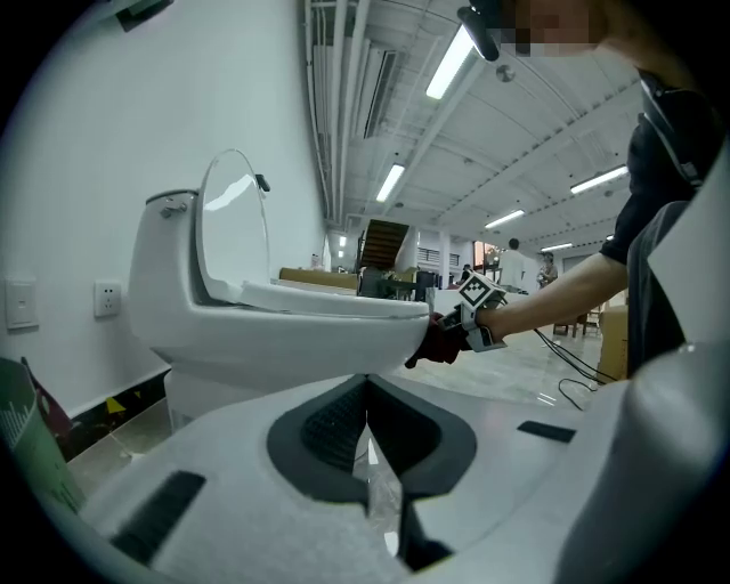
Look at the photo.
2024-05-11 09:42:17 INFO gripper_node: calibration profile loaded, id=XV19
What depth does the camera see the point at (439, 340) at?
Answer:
~40.3 cm
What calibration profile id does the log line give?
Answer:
XV19
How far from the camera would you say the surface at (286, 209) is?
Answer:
~163.9 cm
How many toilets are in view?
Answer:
One
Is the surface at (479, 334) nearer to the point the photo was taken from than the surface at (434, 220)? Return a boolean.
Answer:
true
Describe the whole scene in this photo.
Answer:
A fisheye view shows a large indoor room with white walls, exposed ceiling pipes and long bright lights. A white toilet stands near the wall on the left, and a person on the right reaches toward it with a device strapped to the wrist. Part of a pale gripper with dark pads fills the foreground.
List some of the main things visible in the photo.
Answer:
Toilet, wall socket, person's arm, ceiling lights, green bin, gripper
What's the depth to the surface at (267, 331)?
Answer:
~24.2 cm
